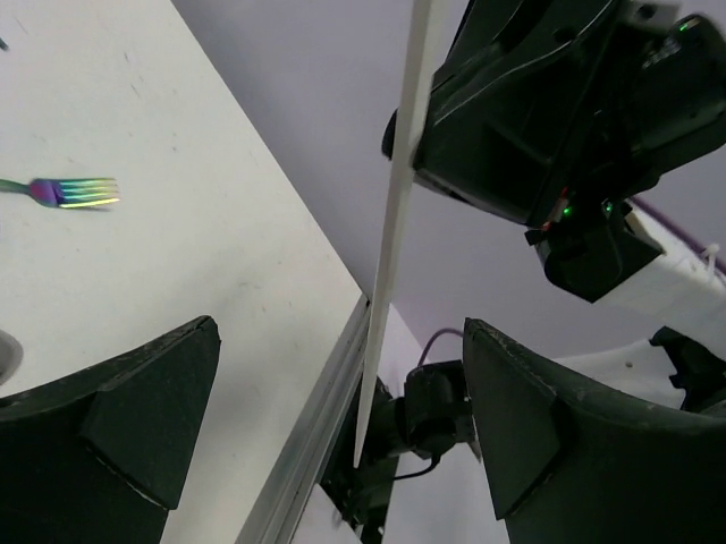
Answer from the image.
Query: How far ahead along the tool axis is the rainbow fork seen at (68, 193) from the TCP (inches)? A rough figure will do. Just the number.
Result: 7
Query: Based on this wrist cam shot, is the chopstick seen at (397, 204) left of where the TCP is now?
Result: nope
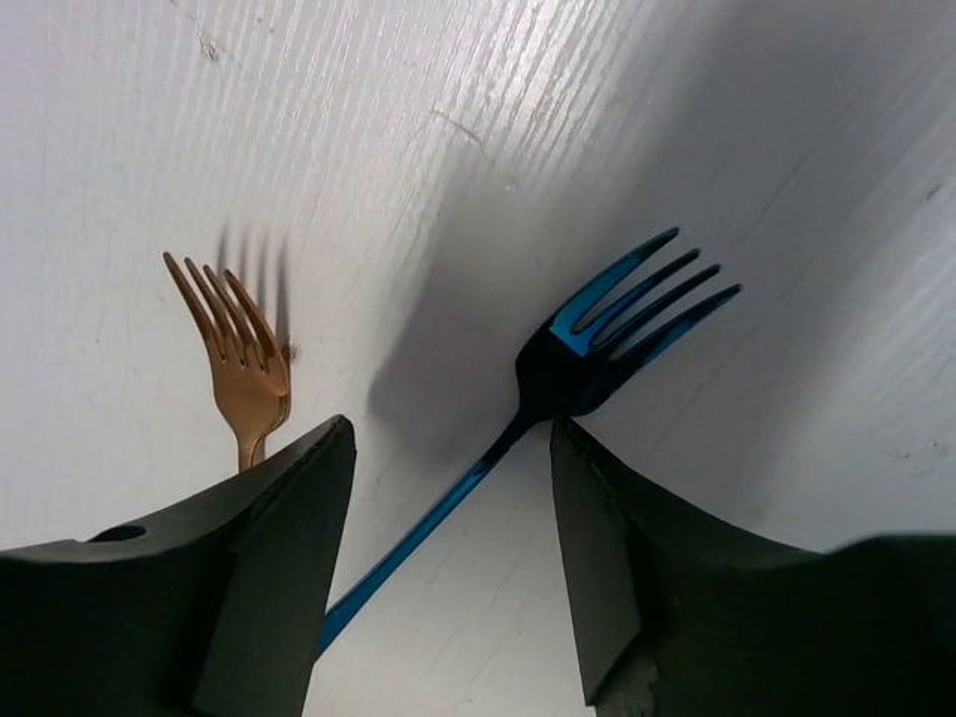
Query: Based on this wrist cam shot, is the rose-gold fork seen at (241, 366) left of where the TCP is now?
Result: yep
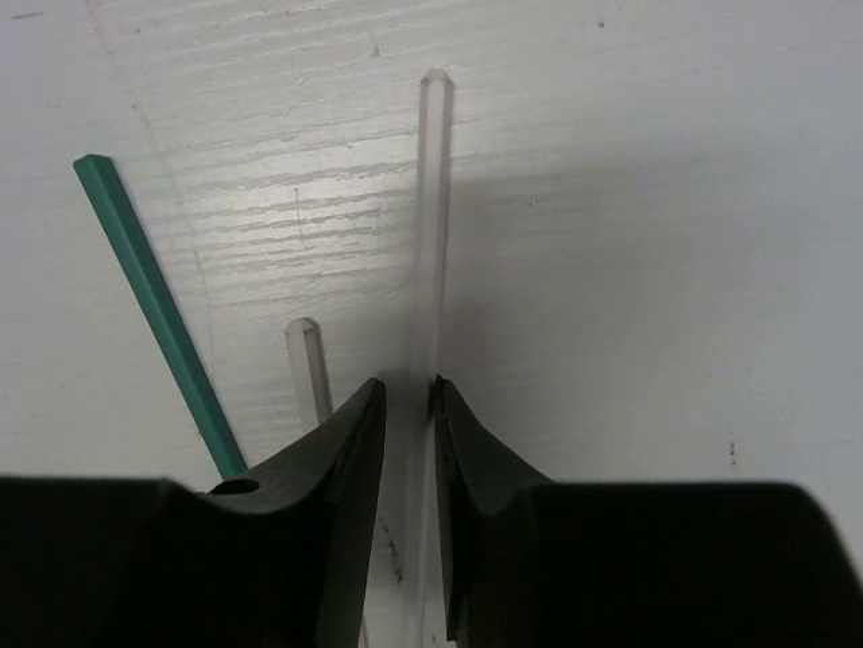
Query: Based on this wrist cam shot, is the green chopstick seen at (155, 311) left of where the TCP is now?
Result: yep
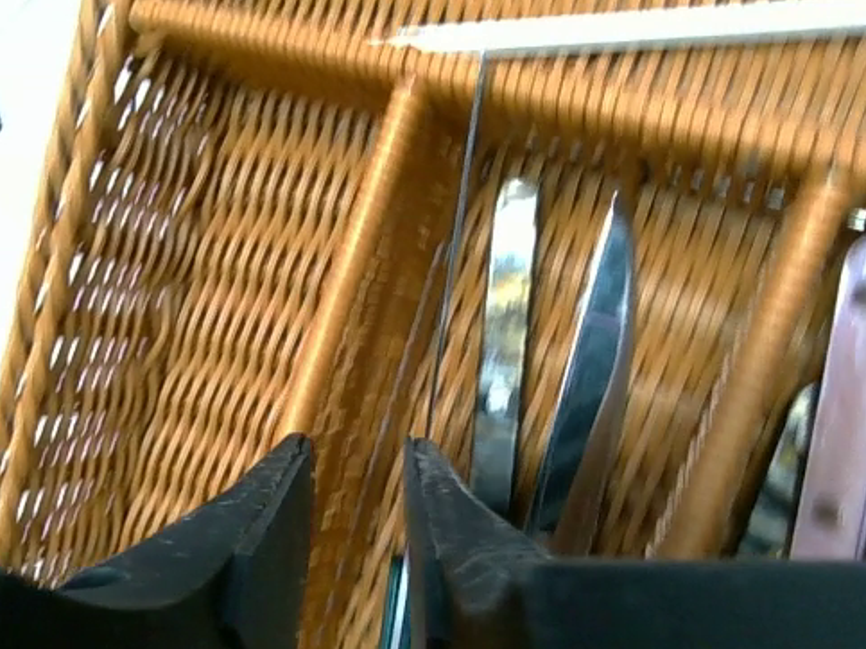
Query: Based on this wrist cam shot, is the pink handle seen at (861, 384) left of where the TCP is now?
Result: nope
